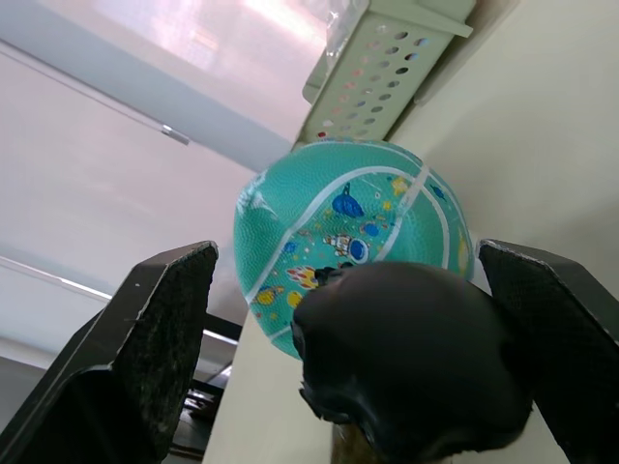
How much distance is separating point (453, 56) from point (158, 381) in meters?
0.474

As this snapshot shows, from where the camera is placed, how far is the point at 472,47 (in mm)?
401

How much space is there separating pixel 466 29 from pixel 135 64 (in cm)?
77.9

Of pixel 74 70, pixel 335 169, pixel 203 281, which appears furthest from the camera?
pixel 74 70

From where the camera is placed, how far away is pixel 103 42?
856mm

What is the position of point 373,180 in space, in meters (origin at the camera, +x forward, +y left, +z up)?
(0.213, -0.035, 0.028)

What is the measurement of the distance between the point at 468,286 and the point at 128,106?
1.092m

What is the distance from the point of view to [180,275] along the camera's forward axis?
7.6cm

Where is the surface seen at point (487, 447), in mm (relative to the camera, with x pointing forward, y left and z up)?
(58, -28, -34)

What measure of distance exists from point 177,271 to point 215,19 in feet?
2.716

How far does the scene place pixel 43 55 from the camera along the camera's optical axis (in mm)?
919

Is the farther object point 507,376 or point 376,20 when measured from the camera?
point 376,20

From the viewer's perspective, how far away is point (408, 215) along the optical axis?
8.05 inches

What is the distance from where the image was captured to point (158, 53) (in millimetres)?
847

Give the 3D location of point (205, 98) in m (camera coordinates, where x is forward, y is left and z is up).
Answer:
(0.906, 0.257, 0.317)

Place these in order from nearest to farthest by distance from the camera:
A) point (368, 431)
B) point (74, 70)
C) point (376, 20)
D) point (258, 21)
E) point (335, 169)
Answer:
point (368, 431) < point (335, 169) < point (376, 20) < point (258, 21) < point (74, 70)

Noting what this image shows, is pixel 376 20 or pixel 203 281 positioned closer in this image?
pixel 203 281

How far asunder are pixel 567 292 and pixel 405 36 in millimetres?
419

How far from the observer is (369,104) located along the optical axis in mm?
464

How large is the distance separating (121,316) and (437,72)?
0.477 meters

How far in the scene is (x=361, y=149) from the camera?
23.8 cm

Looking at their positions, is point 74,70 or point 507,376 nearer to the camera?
point 507,376

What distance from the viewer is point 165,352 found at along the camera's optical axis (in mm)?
69
